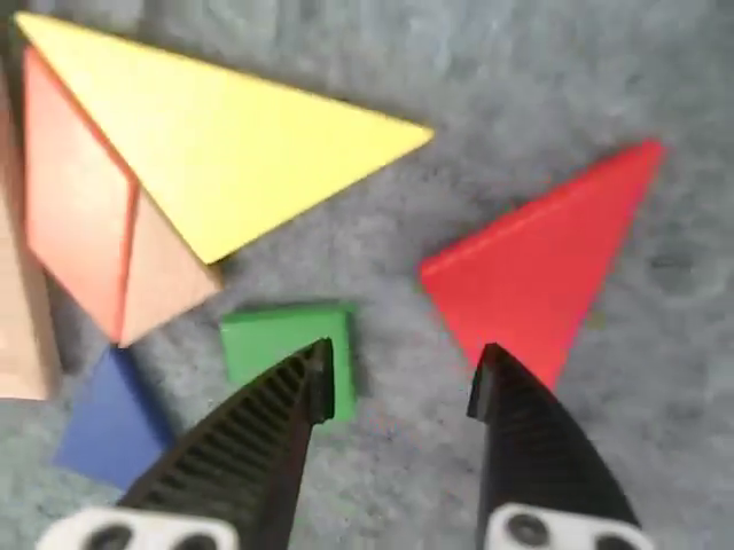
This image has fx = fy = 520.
Could you tell me how far apart the spot at (700, 26) and the spot at (37, 207) really are? [cm] A rough figure will do. Leave out the unit.
17

Give the depth of the spot at (259, 235) relative to the camera. [cm] A rough figure will do. Leave out the unit.
14

How far away does the spot at (294, 132) sit from the point where this was shot? [cm] A rough figure will do. Leave out the unit.
12

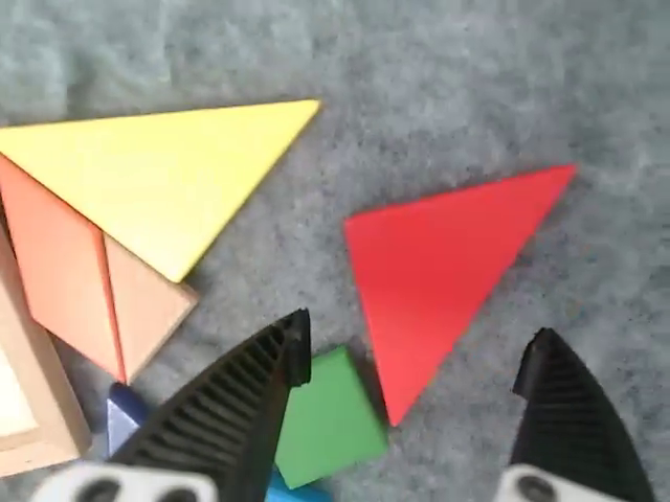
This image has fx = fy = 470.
Could you tell me how far apart the spot at (357, 432) and the spot at (123, 385) really are? [cm] A rough figure will do. Leave out the unit.
8

Give the depth of the spot at (469, 221) relative to the camera. [cm] A rough figure will do. Leave out the unit.
14

How far away does the spot at (99, 288) sit from the point where this was shot? [cm] A rough figure will do. Leave out the unit.
14

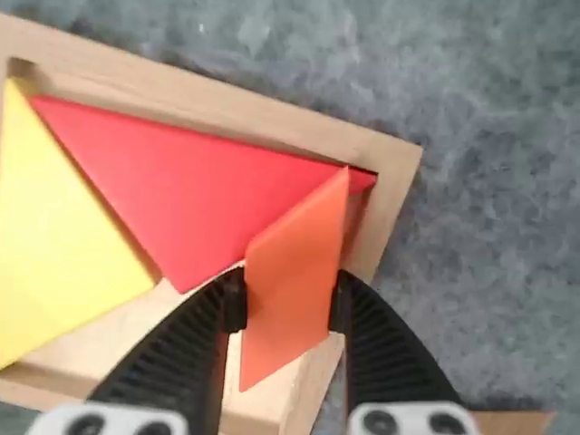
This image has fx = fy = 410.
Could you tell me how far apart the spot at (563, 215) and the spot at (488, 288) really are? [cm] A rough figure will do. Leave out the unit.
3

Give the depth of the spot at (563, 215) relative to the camera. [cm] A rough figure will do. Leave out the unit.
13

How far away does the spot at (240, 23) sit from the point where this was shot? [cm] A rough figure will do. Leave out the unit.
11

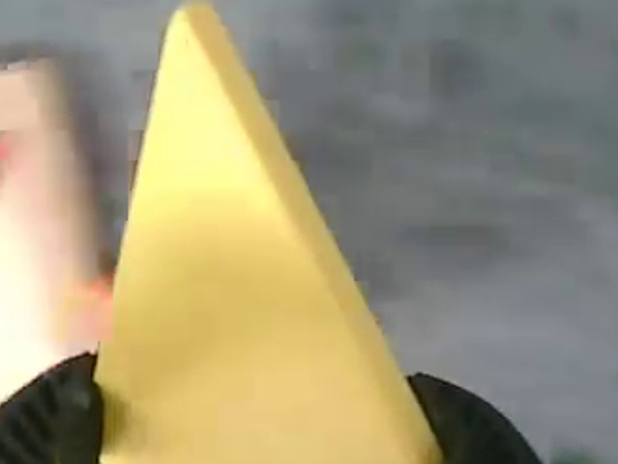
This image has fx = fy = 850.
Could you tell me how far apart the spot at (372, 168) and the spot at (439, 74) really are? [cm] A rough figure will do. Leave out the unit.
2

Give the depth of the spot at (108, 46) relative to the camera. [cm] A rough figure will do. Leave out the unit.
15

How far away does the spot at (372, 168) sit from the point where this was shot? [cm] A rough figure will do. Leave out the unit.
15

